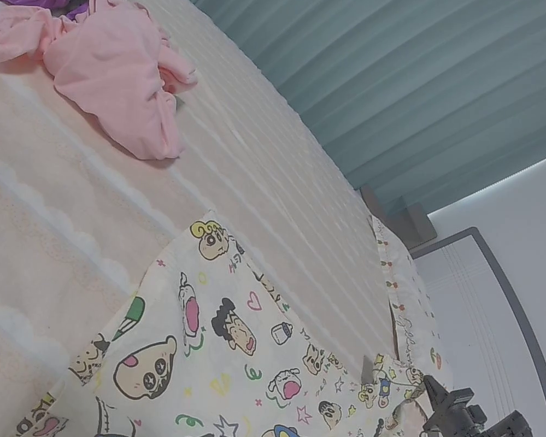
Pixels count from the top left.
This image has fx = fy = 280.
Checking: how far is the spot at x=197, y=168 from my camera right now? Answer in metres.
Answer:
0.36 metres
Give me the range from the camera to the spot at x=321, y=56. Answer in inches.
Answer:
52 inches
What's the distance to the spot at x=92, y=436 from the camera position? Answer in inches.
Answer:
4 inches
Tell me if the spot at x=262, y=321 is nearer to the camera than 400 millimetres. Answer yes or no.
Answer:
yes
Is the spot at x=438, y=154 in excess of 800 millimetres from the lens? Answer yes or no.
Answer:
yes
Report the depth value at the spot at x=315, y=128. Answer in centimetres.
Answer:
153 centimetres
